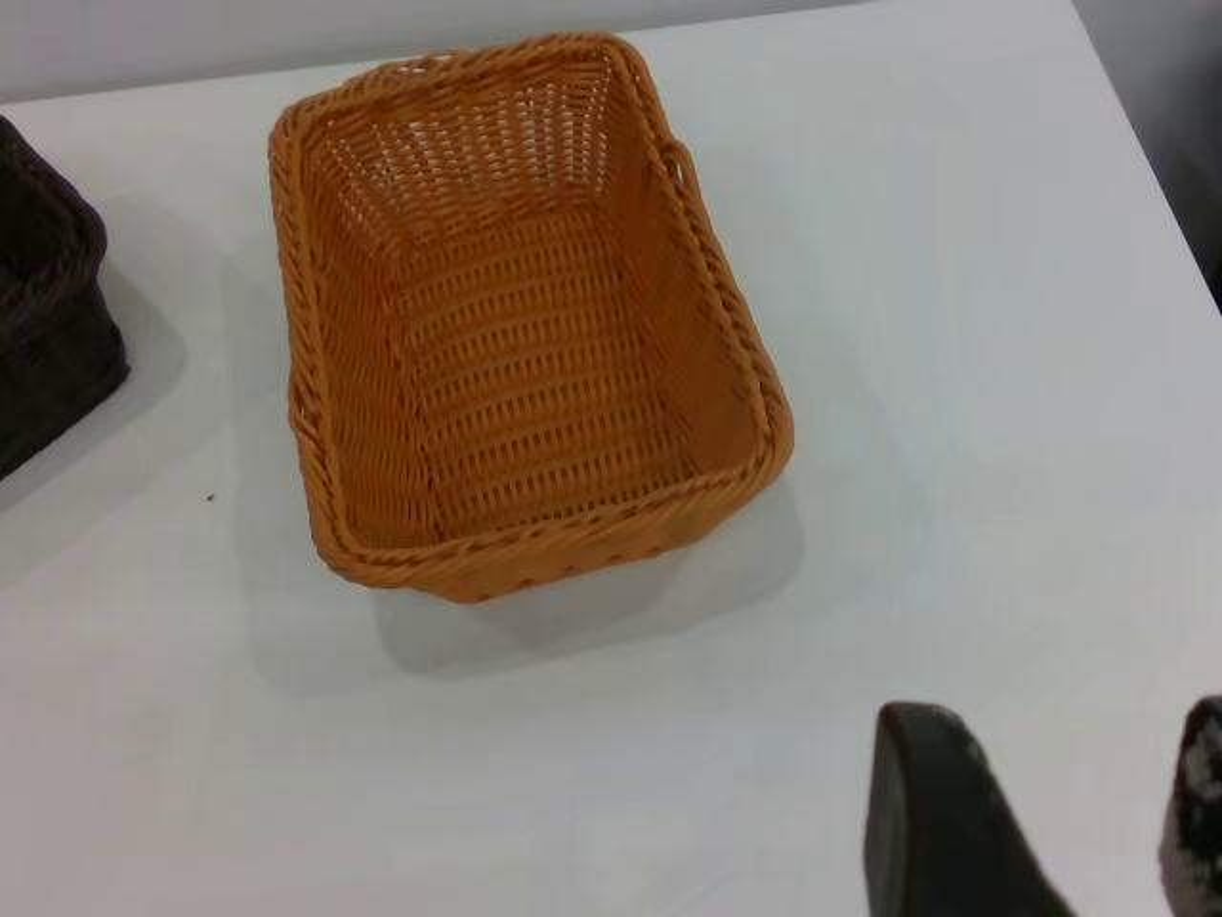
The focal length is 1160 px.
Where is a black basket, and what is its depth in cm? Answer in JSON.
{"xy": [48, 308], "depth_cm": 53.2}
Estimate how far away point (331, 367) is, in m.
0.504
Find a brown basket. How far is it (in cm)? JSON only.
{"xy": [518, 316], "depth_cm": 60.0}
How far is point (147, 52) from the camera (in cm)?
72.5
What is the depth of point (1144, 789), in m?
0.456
